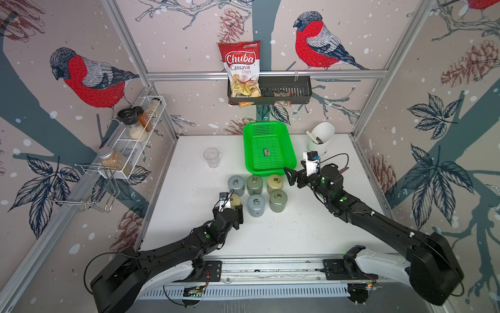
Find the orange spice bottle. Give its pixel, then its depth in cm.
(143, 118), 76.6 cm
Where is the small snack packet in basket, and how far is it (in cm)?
(281, 103), 90.5 cm
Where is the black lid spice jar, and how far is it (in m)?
(129, 116), 0.694 m
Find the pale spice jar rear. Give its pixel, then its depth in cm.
(154, 106), 86.1 cm
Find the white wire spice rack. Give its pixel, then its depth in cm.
(126, 147), 75.6 cm
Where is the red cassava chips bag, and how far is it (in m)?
(242, 64), 0.831 m
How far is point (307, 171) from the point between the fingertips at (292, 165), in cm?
10.8
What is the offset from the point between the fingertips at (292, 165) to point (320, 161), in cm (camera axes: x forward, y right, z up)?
-13.6, 7.2, 2.4
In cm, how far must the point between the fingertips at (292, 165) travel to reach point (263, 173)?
18.2
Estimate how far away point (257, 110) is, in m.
1.154
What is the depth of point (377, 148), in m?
1.108
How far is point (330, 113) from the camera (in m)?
1.185
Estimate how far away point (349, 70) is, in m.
0.961
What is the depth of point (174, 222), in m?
0.876
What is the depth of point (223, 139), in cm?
123.4
